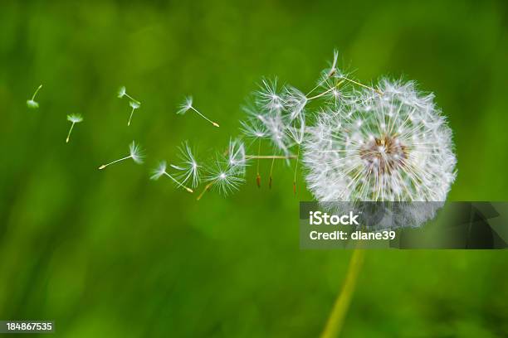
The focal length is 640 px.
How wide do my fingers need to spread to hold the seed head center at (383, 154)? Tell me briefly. The seed head center at (383, 154) has a width of 0.014 m.
